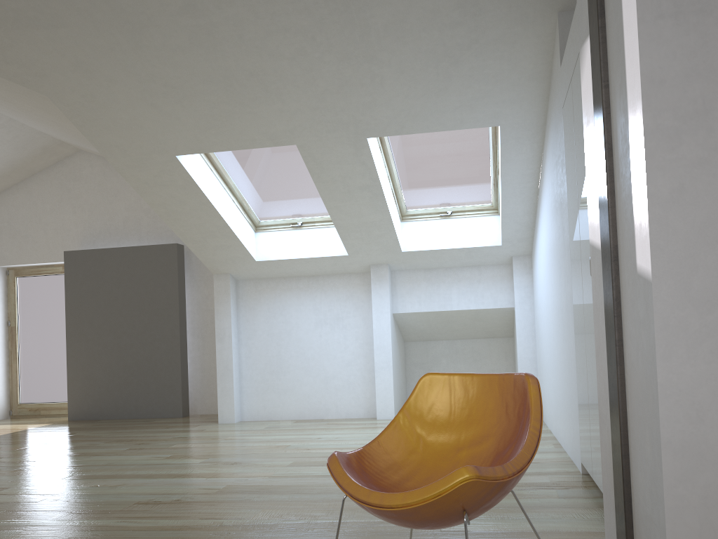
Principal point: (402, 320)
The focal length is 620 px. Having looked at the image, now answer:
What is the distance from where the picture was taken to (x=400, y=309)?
7.04 meters

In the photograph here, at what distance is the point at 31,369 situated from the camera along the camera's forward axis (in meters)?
8.87

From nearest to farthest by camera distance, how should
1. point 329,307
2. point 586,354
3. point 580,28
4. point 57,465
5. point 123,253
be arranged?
point 580,28 < point 586,354 < point 57,465 < point 329,307 < point 123,253

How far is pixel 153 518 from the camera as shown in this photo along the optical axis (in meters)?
3.20

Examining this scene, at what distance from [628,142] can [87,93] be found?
4.38 metres

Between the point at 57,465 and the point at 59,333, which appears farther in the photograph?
the point at 59,333

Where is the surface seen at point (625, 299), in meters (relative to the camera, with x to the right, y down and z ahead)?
(0.57, -0.06, 1.59)

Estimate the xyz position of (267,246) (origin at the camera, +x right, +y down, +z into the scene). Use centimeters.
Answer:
(-149, -82, 688)

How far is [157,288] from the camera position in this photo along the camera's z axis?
8.05 meters

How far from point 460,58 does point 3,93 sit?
12.9ft

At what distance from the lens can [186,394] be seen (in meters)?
8.10

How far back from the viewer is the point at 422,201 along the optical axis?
6456mm

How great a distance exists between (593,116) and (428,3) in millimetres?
2348

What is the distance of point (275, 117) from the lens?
477 cm

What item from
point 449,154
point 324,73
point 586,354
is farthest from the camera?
point 449,154

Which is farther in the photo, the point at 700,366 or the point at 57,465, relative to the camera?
the point at 57,465

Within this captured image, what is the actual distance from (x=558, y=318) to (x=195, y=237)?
387 cm

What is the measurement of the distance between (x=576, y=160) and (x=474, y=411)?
169 cm

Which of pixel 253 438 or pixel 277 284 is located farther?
pixel 277 284

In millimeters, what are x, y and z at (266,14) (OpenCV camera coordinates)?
(-854, -1924, 3907)

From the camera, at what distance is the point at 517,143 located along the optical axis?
16.4 feet

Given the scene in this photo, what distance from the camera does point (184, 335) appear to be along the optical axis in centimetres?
812

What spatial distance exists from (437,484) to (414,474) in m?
0.50
